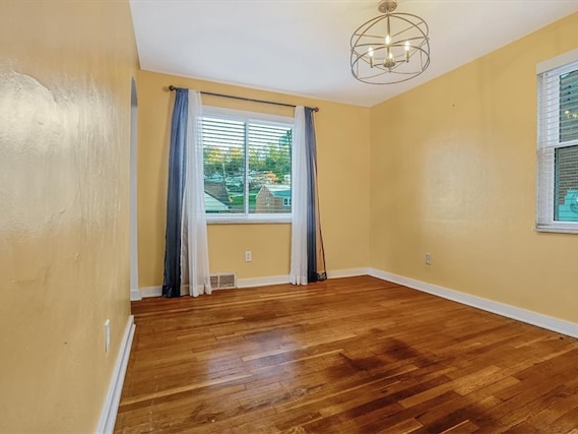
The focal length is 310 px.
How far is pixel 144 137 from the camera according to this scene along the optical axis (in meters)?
3.58

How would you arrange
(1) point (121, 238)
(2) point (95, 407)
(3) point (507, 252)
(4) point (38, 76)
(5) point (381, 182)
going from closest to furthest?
(4) point (38, 76) < (2) point (95, 407) < (1) point (121, 238) < (3) point (507, 252) < (5) point (381, 182)

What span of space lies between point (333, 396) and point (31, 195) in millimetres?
1582

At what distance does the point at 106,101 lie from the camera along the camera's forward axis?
4.71 feet

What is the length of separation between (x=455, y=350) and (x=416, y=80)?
300 centimetres

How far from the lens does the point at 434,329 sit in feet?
8.26

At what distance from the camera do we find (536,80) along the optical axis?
2.59m

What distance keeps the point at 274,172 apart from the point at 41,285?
3.61 metres

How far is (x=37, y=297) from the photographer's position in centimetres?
66

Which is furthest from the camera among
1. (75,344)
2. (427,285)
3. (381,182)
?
(381,182)

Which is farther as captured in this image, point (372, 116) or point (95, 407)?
point (372, 116)

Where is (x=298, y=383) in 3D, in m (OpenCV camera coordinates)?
(0.05, 0.93, 1.76)

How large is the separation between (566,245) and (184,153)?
371cm

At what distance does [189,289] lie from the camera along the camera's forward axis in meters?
3.60

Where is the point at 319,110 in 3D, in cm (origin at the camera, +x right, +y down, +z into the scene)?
(43, -149, 437)

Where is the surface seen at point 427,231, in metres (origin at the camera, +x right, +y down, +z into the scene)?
(1.67, 0.17, 3.72)

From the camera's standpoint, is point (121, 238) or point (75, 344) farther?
point (121, 238)

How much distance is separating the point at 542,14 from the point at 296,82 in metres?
2.40

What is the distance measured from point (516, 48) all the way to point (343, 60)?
5.14ft

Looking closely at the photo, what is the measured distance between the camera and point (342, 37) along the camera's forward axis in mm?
2801

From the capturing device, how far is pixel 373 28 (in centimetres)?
268

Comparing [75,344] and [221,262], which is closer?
[75,344]

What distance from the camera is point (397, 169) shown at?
13.7ft
